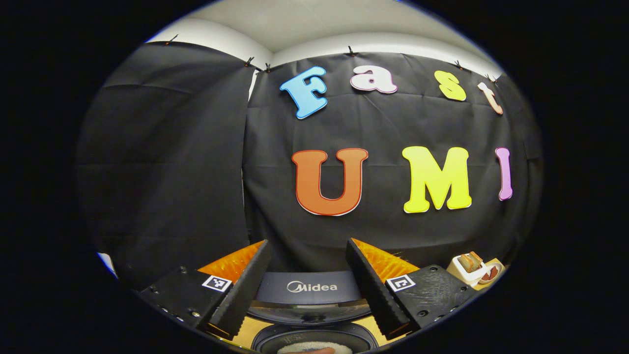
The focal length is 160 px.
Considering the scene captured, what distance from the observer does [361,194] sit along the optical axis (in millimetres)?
606

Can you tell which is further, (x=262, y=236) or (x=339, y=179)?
(x=262, y=236)

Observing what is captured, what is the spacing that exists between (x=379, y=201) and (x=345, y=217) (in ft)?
0.52

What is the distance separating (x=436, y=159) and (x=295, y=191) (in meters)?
0.65

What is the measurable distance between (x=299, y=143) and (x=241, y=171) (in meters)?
0.32

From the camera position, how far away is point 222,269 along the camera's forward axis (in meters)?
0.08

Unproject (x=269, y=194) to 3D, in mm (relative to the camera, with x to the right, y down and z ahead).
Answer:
(-211, 88, 705)

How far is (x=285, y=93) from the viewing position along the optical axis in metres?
0.78

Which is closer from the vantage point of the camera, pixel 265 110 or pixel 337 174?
pixel 337 174

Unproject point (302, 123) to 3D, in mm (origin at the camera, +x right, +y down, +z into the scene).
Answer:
(-61, -311, 733)

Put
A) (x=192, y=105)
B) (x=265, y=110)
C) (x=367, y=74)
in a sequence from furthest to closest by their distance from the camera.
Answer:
(x=265, y=110), (x=367, y=74), (x=192, y=105)

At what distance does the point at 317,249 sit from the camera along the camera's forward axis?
2.073 ft

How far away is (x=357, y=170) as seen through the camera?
2.034 ft

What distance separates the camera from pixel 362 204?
599mm

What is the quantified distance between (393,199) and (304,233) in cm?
41.5

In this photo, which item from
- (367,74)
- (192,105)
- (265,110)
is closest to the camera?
(192,105)

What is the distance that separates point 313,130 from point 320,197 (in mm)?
354

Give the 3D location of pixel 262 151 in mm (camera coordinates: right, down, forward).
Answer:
(-260, -152, 733)

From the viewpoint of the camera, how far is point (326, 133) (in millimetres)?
688

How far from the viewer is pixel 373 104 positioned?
0.62 metres

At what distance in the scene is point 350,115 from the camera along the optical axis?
660 millimetres

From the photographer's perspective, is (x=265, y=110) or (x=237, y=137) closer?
(x=237, y=137)

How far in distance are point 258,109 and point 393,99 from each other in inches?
28.90
